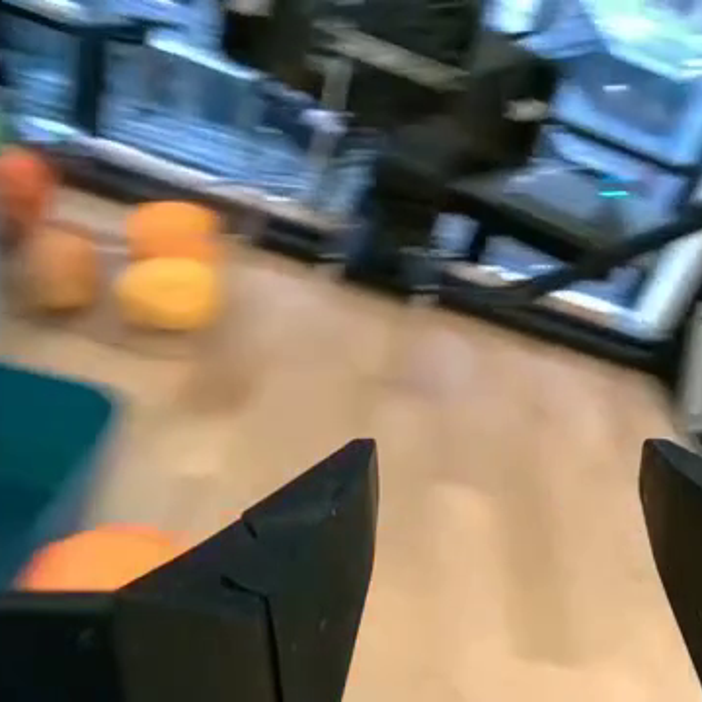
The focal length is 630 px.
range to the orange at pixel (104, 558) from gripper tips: 20.4 cm.
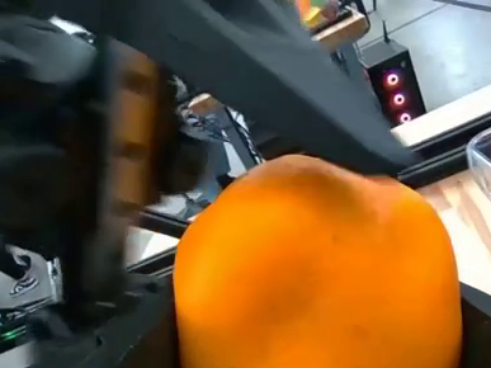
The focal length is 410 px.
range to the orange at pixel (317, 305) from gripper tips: 2.3 cm.
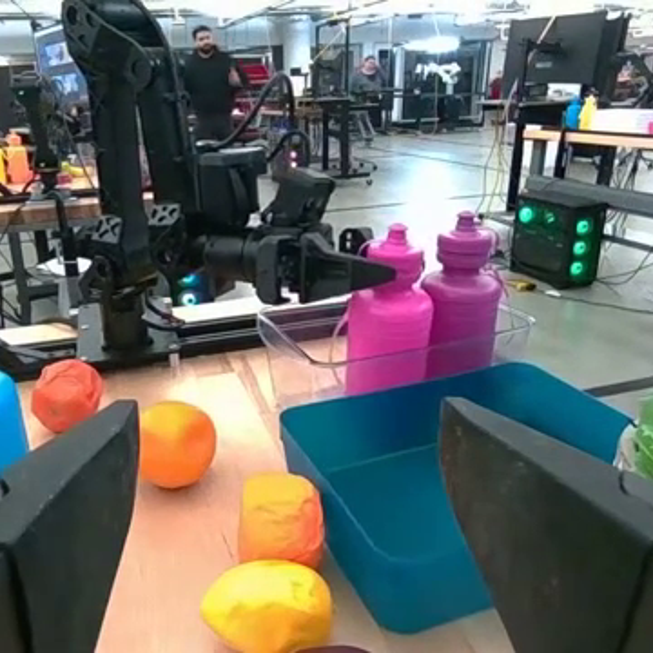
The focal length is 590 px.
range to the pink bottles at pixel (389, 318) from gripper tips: 42.1 cm.
